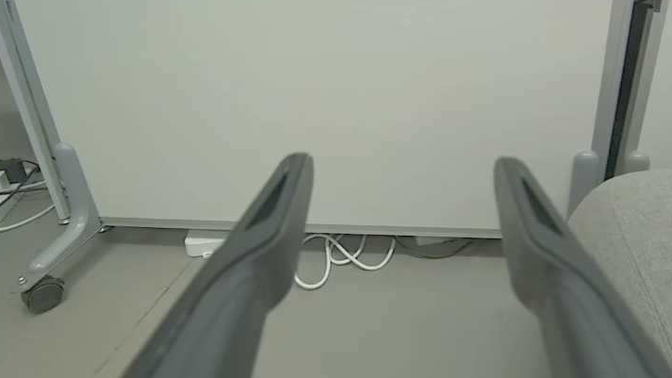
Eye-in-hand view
As far as I can tell, the point at (161, 362) is 6.8 cm from the camera.
The point at (5, 272) lies at roughly 104.0 cm from the camera.
Measured point to point, the point at (21, 208) and the point at (615, 133) are 137.4 cm apart.
Measured in 3D, the distance from the point at (628, 28) to the point at (604, 31) is 3.6 cm.
A straight line from the point at (5, 272) to the point at (161, 362) would be 117.4 cm long.
